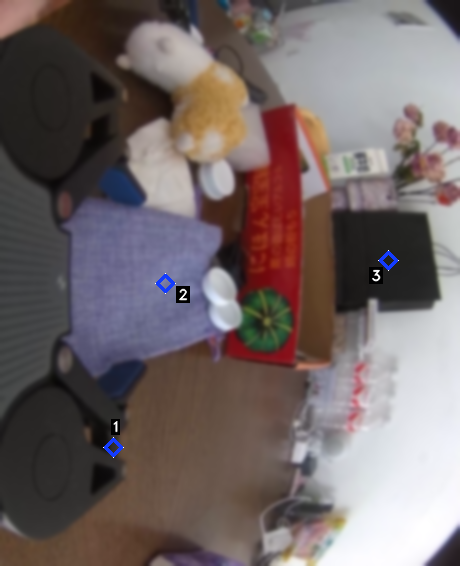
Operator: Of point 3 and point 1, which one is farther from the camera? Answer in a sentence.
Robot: Comparing point 1 with point 3, the object at greater depth is point 3.
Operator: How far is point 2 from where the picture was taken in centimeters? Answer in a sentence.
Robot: Point 2 has a depth from the camera of 17.5 cm.
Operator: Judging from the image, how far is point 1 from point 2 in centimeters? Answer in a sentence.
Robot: The straight-line distance between point 1 and point 2 is 11.5 cm.
